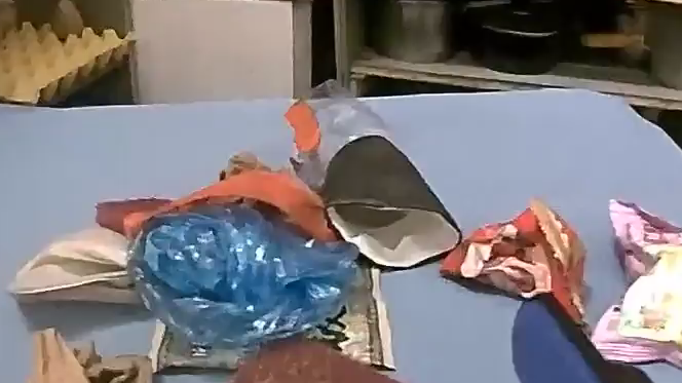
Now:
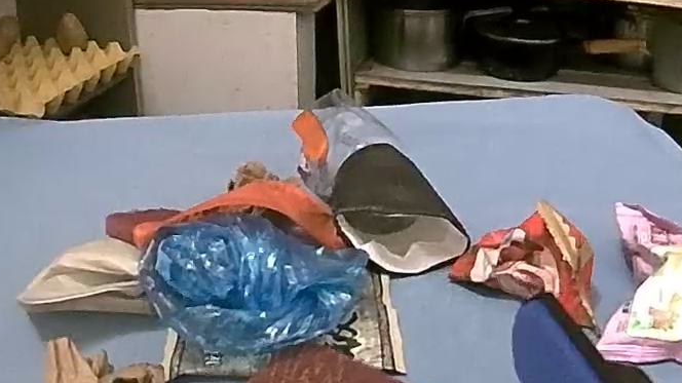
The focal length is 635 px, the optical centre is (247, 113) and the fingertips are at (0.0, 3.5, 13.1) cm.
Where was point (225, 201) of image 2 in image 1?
[215, 192]
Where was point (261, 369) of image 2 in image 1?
[249, 361]
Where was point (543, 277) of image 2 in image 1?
[535, 274]
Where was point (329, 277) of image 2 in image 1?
[318, 270]
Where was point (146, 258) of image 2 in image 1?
[135, 248]
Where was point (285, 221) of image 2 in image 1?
[275, 213]
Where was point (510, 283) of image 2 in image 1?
[502, 279]
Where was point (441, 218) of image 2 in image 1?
[433, 212]
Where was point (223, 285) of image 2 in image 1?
[212, 276]
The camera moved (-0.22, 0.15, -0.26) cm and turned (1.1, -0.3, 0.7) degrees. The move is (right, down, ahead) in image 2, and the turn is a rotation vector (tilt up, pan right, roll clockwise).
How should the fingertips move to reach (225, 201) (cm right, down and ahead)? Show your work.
Match in image 1: (215, 192)
Lens distortion: small
Without the rotation = (215, 192) rotated by (-1.1, 0.3, -0.7) degrees = (219, 205)
Parallax in x = 219 − 225 = -6 px, too small to triangulate
Estimated depth ≈ 33.0 cm
Right of the camera = (x − centre x) × depth ÷ focal length = (225 − 247) × 33.0 ÷ 635 = -1.1 cm
Down from the camera = (y − centre y) × depth ÷ focal length = (201 − 113) × 33.0 ÷ 635 = 4.6 cm
From the fingertips = (right, down, depth) − fingertips = (-1.1, 4.6, 33.0) − (0.0, 3.5, 13.1) = (-1.1, 1.1, 19.9) cm
Would the fingertips close on that exact spot? no
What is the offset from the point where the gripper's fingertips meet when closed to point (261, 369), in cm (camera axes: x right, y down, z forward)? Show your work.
Match in image 1: (249, 361)
Lens distortion: too large to triangulate
Estimated depth ≈ 27.1 cm
Right of the camera ≈ 0.6 cm
Down from the camera ≈ 11.6 cm
From the fingertips = (right, down, depth) − fingertips = (0.6, 11.6, 27.1) − (0.0, 3.5, 13.1) = (0.6, 8.1, 14.0) cm
Would the fingertips close on that exact spot? no
